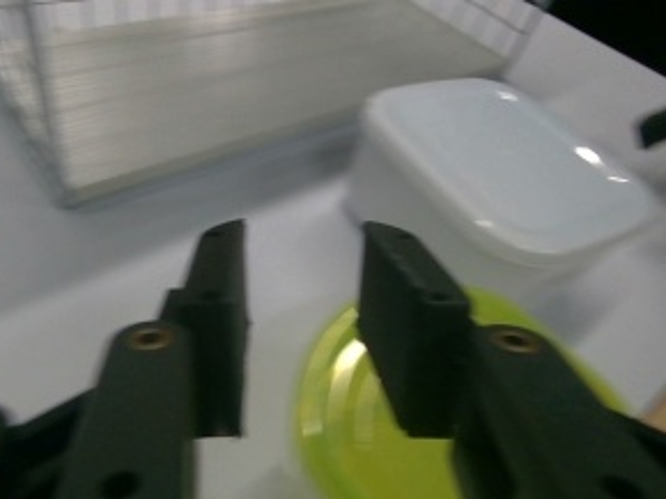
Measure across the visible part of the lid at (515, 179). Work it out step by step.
Actual span ≈ 12.5 cm
Edges: (394, 90), (603, 245)
Apparent span = √((603 − 394)² + (245 − 90)²) = 260 px
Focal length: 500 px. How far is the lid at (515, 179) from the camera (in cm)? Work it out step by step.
Depth = focal length × actual span ÷ apparent span = 500 × 12.5 ÷ 260 = 24.0 cm
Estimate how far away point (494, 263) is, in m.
0.22
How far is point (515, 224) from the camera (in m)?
0.21
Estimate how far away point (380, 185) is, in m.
0.26
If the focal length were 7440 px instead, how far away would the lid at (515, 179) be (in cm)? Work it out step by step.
Depth = focal length × actual span ÷ apparent span = 7440 × 12.5 ÷ 260 = 357.7 cm
